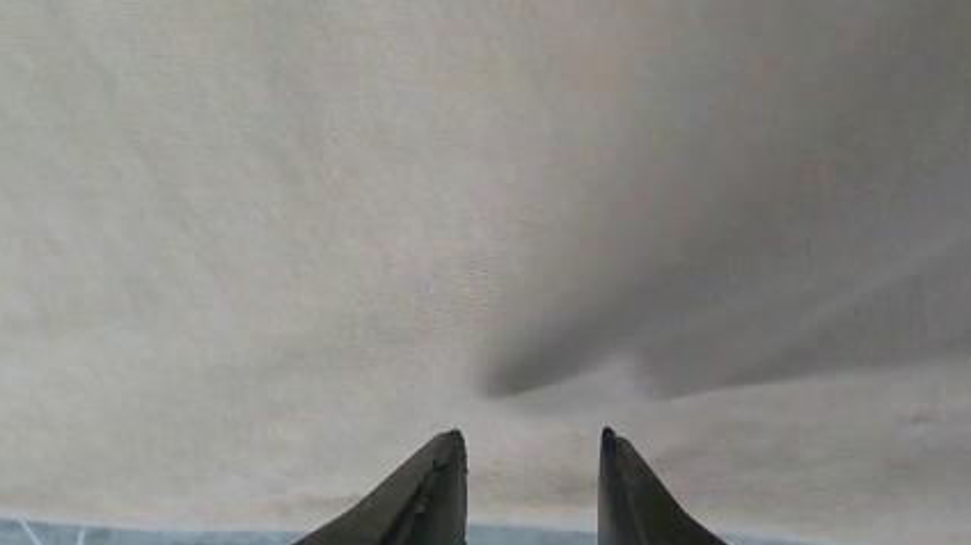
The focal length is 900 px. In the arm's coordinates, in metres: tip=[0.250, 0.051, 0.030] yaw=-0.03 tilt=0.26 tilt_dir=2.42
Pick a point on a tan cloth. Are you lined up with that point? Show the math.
Tan cloth: at (814, 147)
Going straight down, the gripper lands at: (555, 373)
Offset right in the image: about 0.038 m
Offset up in the image: about 0.050 m
Image right, in the arm's axes = (cos(yaw), sin(yaw)) = (cos(-0.03), sin(-0.03)) = (1.000, -0.030)
Image up, in the arm's axes = (-sin(yaw), cos(yaw)) = (0.030, 1.000)
Move = offset right * image right + offset up * image up = 0.038 * (1.000, -0.030) + 0.050 * (0.030, 1.000) = (0.040, 0.049) m
Target = tip + move = (0.250, 0.051) + (0.040, 0.049) = (0.290, 0.100) m
Distance to move = sqrt(0.040^2 + 0.049^2) = 0.063 m
Lined up (within 0.02 m)? 0.063 >= 0.02, so no
